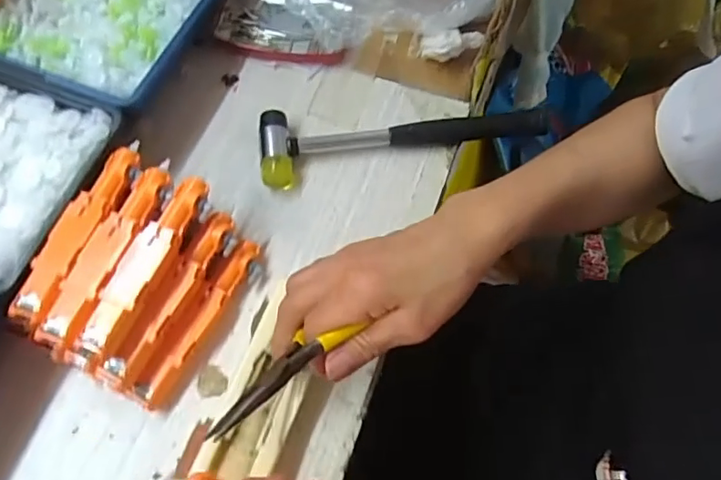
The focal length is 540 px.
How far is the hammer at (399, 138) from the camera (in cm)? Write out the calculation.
Opposite edges: (259, 134), (549, 131)
Real size across the line of sight ≈ 23.3 cm
Apparent size = √((549 − 259)² + (134 − 131)²) = 290 px
Depth = focal length × real size ÷ apparent size = 540 × 23.3 ÷ 290 = 43.4 cm
